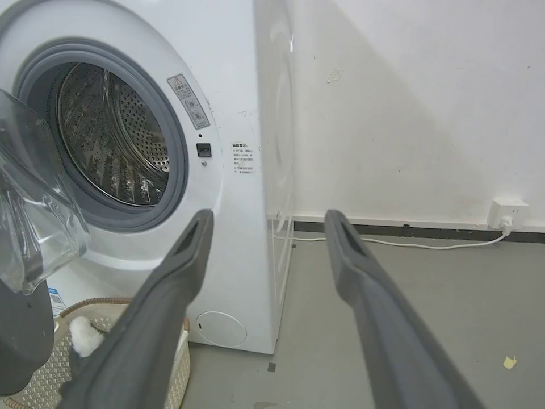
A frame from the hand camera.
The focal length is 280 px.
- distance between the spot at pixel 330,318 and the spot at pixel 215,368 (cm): 31.5
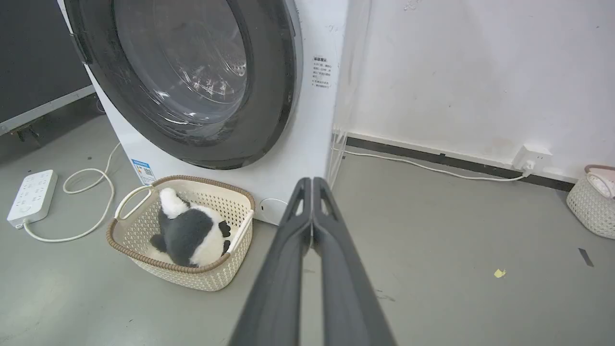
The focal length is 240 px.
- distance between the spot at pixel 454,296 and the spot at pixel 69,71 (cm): 171.2
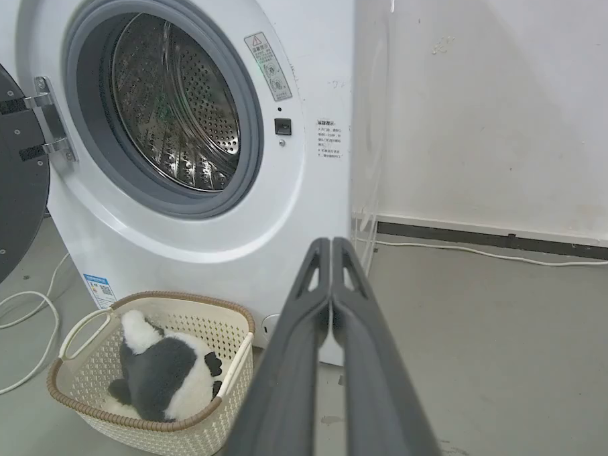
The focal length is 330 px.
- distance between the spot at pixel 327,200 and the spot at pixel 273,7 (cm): 23.2
